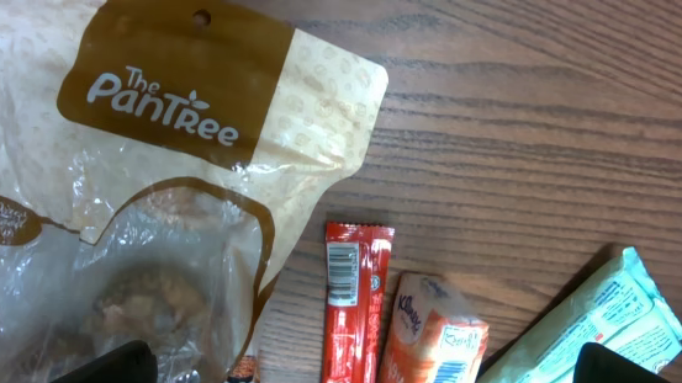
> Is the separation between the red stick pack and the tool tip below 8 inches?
yes
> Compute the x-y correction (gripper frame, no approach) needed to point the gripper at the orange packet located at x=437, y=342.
Shift 1.3 inches right and 1.9 inches down.
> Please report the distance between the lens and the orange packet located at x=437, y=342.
That's 6.7 inches.
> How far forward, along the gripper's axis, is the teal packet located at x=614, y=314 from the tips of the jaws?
Around 4.3 inches forward.
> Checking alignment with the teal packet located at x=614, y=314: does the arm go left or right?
Easy: right.
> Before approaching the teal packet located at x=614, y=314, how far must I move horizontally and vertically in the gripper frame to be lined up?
It's 5.7 inches right and 2.9 inches down in the gripper's frame.
